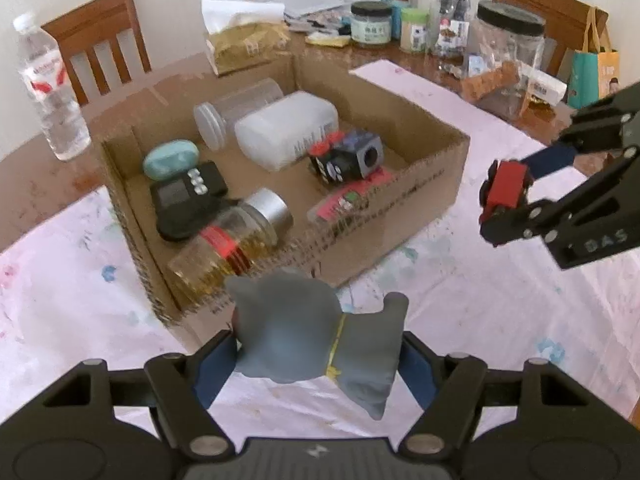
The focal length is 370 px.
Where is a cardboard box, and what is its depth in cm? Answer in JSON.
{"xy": [419, 176], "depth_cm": 23.9}
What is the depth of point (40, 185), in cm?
38.9
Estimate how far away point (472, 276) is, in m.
0.272
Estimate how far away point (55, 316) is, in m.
0.261
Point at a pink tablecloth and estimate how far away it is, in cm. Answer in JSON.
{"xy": [26, 304], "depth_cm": 26.8}
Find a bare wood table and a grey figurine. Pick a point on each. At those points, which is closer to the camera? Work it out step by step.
Bare wood table: pixel (17, 195), depth ~ 38.2 cm
Grey figurine: pixel (306, 338), depth ~ 12.9 cm
Depths: 12.9 < 38.2
Closer to the camera: grey figurine
